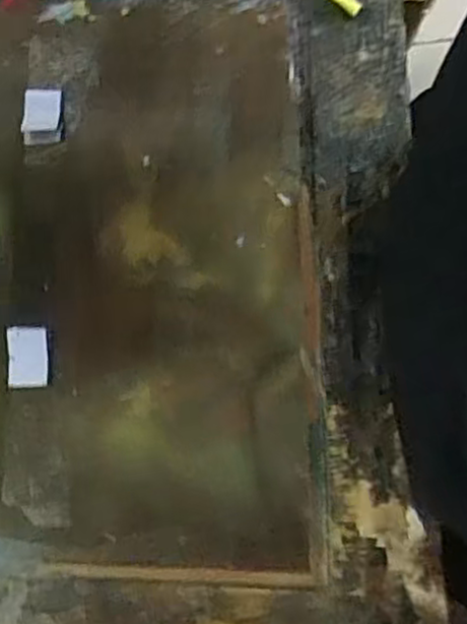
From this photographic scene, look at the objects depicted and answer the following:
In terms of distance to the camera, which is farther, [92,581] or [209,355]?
[209,355]

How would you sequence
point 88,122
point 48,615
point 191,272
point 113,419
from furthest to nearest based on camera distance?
point 191,272
point 113,419
point 88,122
point 48,615

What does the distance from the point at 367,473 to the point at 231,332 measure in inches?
8.41

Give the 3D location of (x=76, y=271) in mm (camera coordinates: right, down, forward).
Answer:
(-255, -67, 1161)

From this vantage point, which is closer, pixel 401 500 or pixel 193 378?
pixel 401 500

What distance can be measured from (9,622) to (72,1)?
0.445 m

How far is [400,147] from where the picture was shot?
0.537 metres

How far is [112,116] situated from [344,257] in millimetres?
198

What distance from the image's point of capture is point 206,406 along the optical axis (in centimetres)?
62.4

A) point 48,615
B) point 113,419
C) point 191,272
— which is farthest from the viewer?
point 191,272

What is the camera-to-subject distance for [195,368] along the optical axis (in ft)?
2.128

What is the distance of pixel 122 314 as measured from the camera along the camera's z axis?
47.50 inches

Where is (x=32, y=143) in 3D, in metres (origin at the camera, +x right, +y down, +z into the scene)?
(-0.149, -0.125, 0.523)

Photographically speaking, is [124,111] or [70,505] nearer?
[70,505]

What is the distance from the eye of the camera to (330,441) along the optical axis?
493mm

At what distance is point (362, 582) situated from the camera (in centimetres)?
47.5

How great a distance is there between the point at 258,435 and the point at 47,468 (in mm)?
189

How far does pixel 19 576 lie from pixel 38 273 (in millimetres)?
753

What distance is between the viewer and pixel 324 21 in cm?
55.4

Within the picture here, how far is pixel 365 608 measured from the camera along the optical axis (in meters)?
0.472

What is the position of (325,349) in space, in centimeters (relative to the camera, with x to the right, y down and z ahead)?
(6.0, 2.3, 50.4)

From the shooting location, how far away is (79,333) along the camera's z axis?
120.3cm

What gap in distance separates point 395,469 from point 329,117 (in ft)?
0.821
